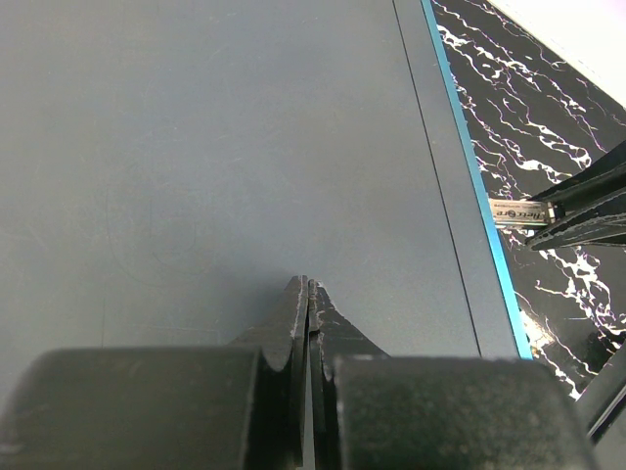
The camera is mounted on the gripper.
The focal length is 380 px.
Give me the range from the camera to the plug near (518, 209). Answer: 20.0 centimetres
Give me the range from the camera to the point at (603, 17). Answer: 55.9 centimetres
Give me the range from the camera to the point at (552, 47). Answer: 58.7 centimetres
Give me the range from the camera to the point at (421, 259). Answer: 16.4 centimetres
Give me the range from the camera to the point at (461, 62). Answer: 57.6 centimetres
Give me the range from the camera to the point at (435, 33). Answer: 20.4 centimetres
